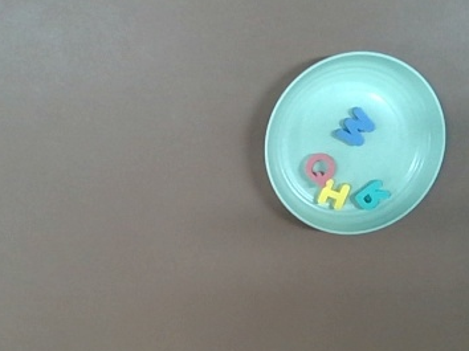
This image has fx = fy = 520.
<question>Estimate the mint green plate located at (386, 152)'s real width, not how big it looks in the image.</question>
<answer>19.7 cm</answer>
